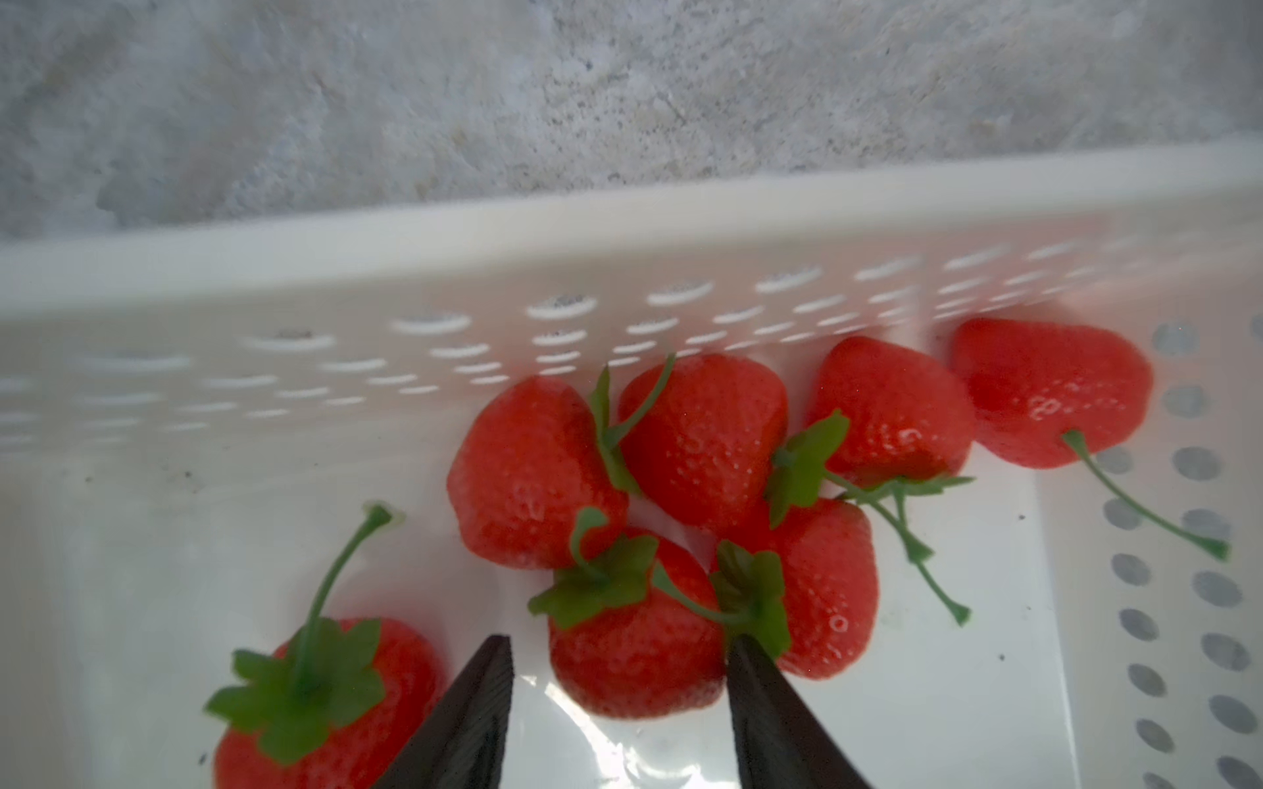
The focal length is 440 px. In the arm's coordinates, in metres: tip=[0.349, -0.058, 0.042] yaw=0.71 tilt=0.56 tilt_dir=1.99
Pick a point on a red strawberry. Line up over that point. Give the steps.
Red strawberry: pixel (822, 540)
Going straight down, the gripper lands at: (621, 651)
Gap right in the picture ≈ 0.042 m
Gap up in the picture ≈ 0.022 m
Picture right, in the arm's axes = (cos(yaw), sin(yaw)) = (cos(0.71), sin(0.71)) = (0.758, 0.652)
Picture up, in the arm's axes = (-sin(yaw), cos(yaw)) = (-0.652, 0.758)
Move = gap right · picture right + gap up · picture up = 0.042 · (0.758, 0.652) + 0.022 · (-0.652, 0.758) = (0.017, 0.044) m
Goal = tip + move = (0.349, -0.058) + (0.017, 0.044) = (0.366, -0.014) m
Distance to move = √(0.017² + 0.044²) = 0.047 m
Lined up before moving (within 0.02 m)? 0.047 ≥ 0.02, so no
